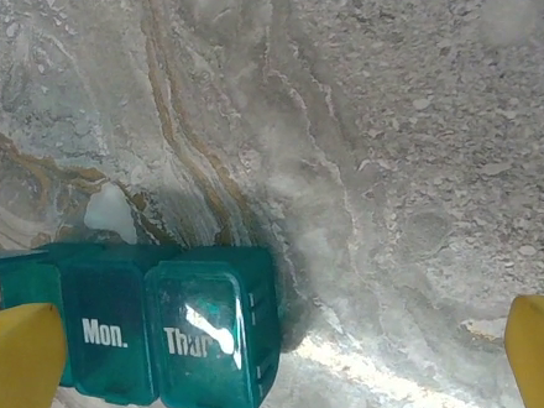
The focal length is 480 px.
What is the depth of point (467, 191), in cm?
11.6
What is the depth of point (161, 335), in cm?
12.5
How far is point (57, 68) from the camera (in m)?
0.159
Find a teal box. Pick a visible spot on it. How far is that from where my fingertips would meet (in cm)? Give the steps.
Where the fingertips would meet: pixel (285, 323), depth ≈ 9.3 cm
Teal box: pixel (213, 324), depth ≈ 11.8 cm
Forward = object depth - fingertip depth = 11.8 - 9.3 = 2.5 cm
Right of the fingertips ≈ -1.7 cm
Down from the fingertips ≈ 1.0 cm
Straight-line distance = √(forward² + right² + down²) = √(2.5² + (-1.7)² + 1.0²) = 3.2 cm
